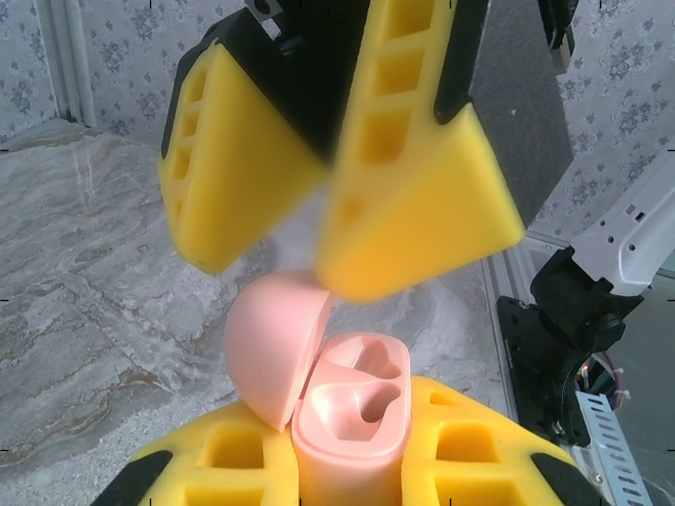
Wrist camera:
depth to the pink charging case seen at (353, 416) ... 7.3 centimetres.
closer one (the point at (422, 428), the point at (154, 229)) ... The point at (422, 428).
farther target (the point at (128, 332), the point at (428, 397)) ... The point at (128, 332).
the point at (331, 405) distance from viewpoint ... 7.2 centimetres.
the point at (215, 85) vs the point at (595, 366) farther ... The point at (595, 366).
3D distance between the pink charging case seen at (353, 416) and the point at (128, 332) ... 38.1 centimetres.
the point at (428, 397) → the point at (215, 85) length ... 9.2 centimetres.
